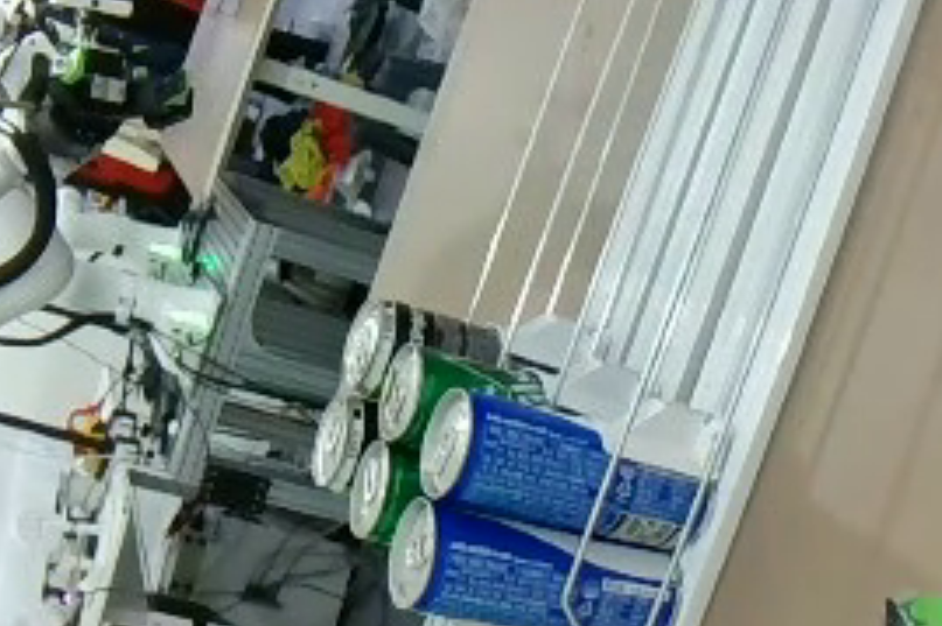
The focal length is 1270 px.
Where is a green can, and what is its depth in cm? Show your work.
Pixel: (383, 491)
Endpoints: (363, 540), (400, 453)
Apparent size = sqrt((400 - 363)**2 + (540 - 453)**2) = 95 px
True size ~ 4.9 cm
Distance = focal length * true size / apparent size = 1270 * 4.9 / 95 = 65.5 cm
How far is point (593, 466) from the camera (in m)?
0.57
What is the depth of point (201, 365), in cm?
261.4
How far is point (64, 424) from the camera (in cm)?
305.9
